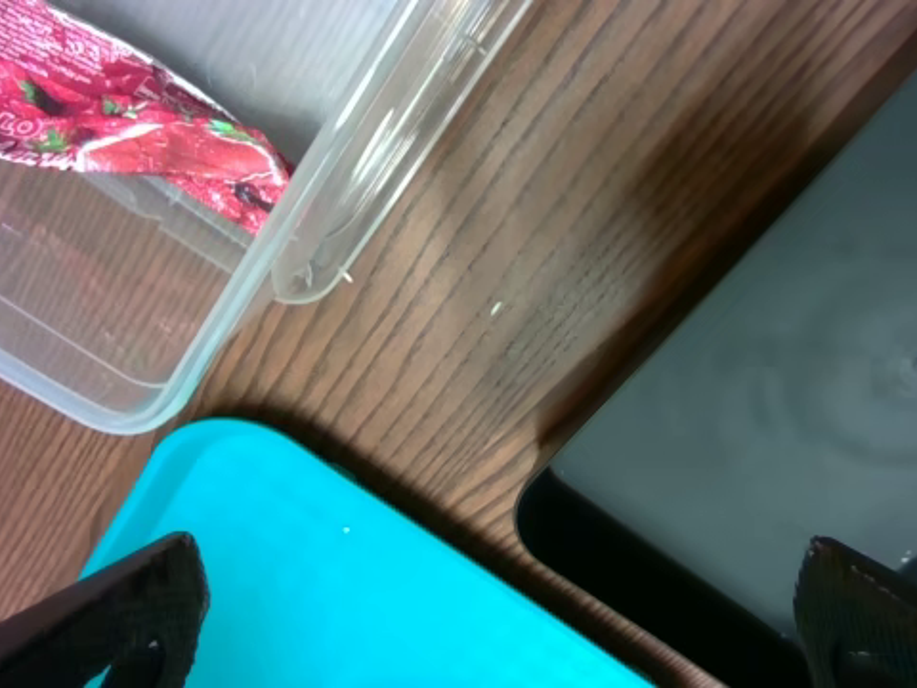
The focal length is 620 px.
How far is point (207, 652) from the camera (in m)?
0.331
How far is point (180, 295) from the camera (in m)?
0.255
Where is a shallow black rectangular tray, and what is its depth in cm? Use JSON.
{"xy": [885, 364], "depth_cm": 22.3}
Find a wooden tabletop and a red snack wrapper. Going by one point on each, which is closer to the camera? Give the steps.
Wooden tabletop: at (503, 228), depth ≈ 22.6 cm
Red snack wrapper: at (63, 96), depth ≈ 19.3 cm
Depths: 19.3 < 22.6
Answer: red snack wrapper
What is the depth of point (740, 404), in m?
0.237
